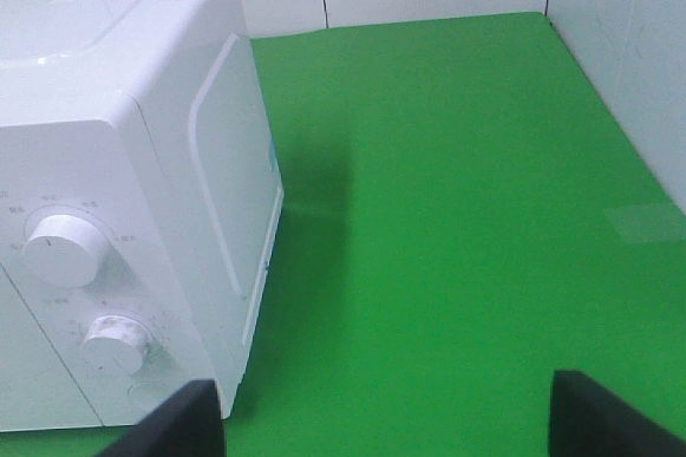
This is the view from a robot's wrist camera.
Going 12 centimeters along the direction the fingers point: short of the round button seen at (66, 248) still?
Yes
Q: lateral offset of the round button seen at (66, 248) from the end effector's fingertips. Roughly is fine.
16 centimeters left, roughly.
